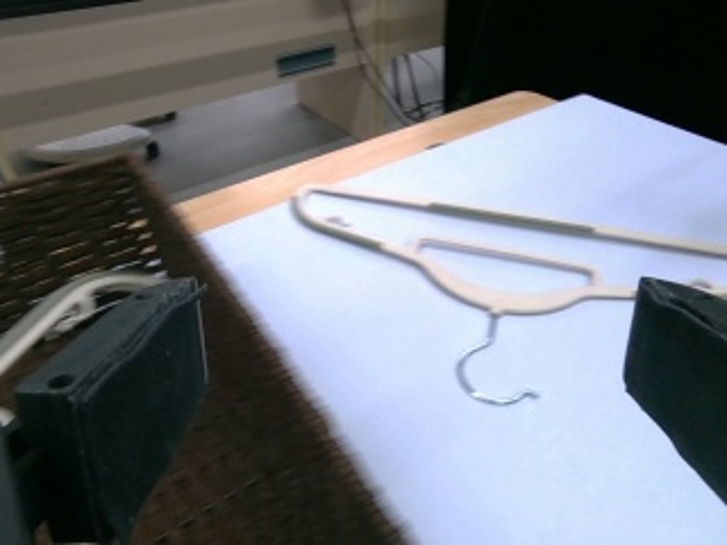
### Work out how far point (621, 26) is from the camera's viewpoint. Give it in cm. Roughly is fine.
104

### For my depth test, please say which of point (457, 314) and point (348, 430) is the farther object.
point (457, 314)

### How far do you reckon point (457, 314) is from point (678, 407), in cm? Roughly is fine.
28

### Which of point (678, 407) and point (269, 62) is at the front, depth-wise?
point (678, 407)

### What's the depth of point (10, 323) in this frame, in cm? Roughly is fine.
32

### Compute the depth of point (382, 82) in camera coordinates. Give it in cm. Roughly is fine.
174

